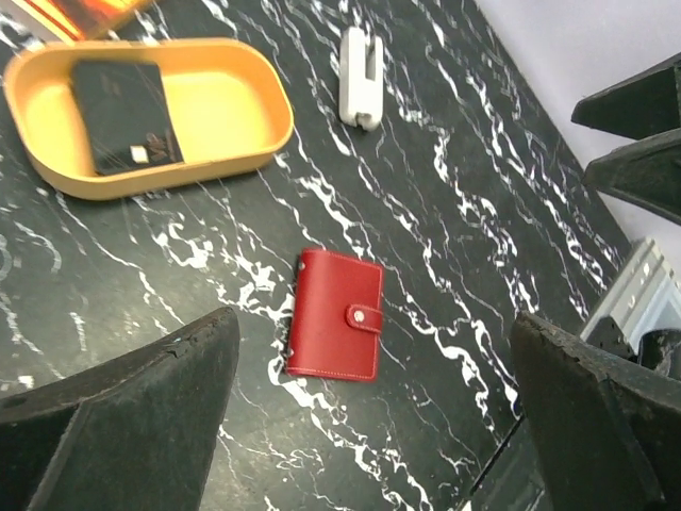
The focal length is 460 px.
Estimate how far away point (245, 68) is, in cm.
39.7
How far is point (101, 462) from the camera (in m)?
0.075
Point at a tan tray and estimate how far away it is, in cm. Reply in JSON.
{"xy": [227, 100], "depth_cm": 39.9}
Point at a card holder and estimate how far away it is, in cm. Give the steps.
Pixel: (336, 324)
Edges: (330, 377), (345, 255)
Span in pixels = sqrt((345 - 330)**2 + (377 - 255)**2) = 123 px
True span ~ 10.3 cm
Depth = focal length * true span / span in pixels = 460 * 10.3 / 123 = 38.5 cm
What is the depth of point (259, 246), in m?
0.388
